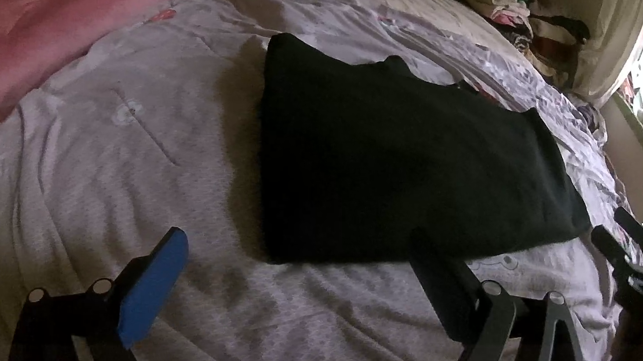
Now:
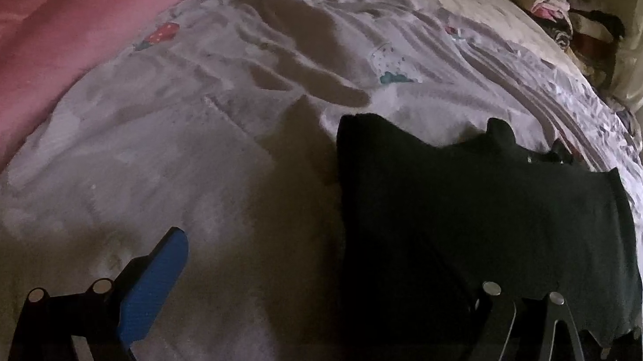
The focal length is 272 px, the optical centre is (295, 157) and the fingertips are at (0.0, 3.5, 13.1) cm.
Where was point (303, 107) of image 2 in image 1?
[251, 40]
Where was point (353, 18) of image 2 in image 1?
[298, 5]
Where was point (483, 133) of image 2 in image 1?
[380, 62]
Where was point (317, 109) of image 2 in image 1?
[259, 39]
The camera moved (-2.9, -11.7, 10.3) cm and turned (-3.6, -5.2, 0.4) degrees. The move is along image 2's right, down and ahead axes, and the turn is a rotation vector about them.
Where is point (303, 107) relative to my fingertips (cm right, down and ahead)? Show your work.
Same point in image 1: (251, 40)
Lens distortion: too large to triangulate
Depth ≈ 17.6 cm
Right of the camera = (x - centre x) × depth / focal length = (303 - 295) × 17.6 / 272 = 0.5 cm
Down from the camera = (y - centre y) × depth / focal length = (107 - 157) × 17.6 / 272 = -3.2 cm
From the fingertips = (right, down, depth) - fingertips = (0.5, -3.2, 17.6) - (0.0, 3.5, 13.1) = (0.5, -6.7, 4.5) cm
Would closing now pinch that exact spot? no
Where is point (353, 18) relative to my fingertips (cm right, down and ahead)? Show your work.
Same point in image 1: (298, 5)
Lens distortion: too large to triangulate
Depth ≈ 27.9 cm
Right of the camera ≈ 6.6 cm
Down from the camera ≈ -15.9 cm
From the fingertips = (right, down, depth) - fingertips = (6.6, -15.9, 27.9) - (0.0, 3.5, 13.1) = (6.6, -19.4, 14.8) cm
Would closing now pinch that exact spot? no
